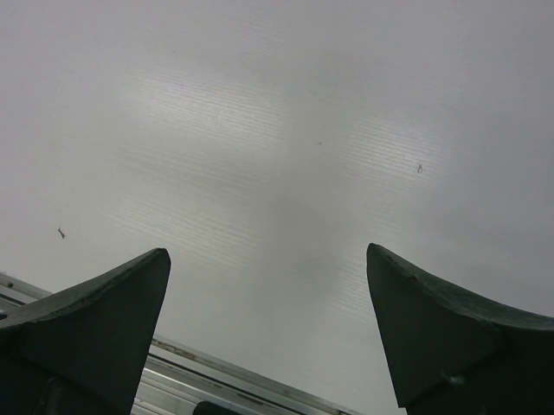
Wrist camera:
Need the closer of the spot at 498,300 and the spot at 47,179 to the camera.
the spot at 498,300
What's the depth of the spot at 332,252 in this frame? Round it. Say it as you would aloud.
thirty-two centimetres
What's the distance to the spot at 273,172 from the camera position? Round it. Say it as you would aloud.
thirty-two centimetres
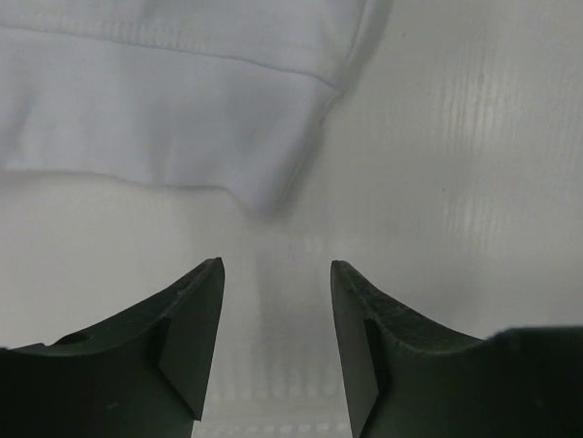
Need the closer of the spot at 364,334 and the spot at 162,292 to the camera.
the spot at 364,334
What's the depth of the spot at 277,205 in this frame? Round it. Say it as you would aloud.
eighteen centimetres
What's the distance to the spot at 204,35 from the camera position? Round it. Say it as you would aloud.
sixteen centimetres
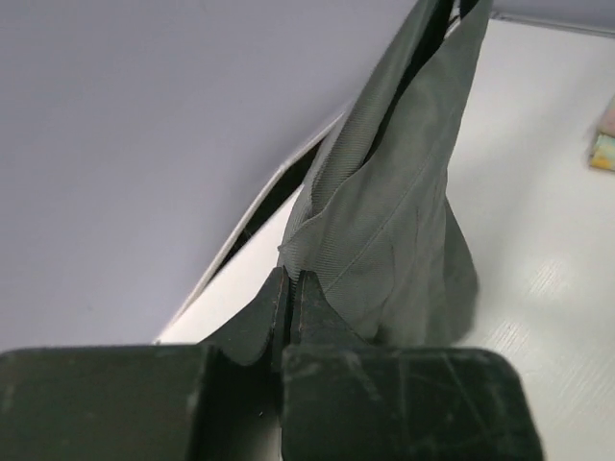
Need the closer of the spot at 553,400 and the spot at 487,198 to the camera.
the spot at 553,400
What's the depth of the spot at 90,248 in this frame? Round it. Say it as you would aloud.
fifty-eight centimetres
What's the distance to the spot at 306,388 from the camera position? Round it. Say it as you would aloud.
three centimetres
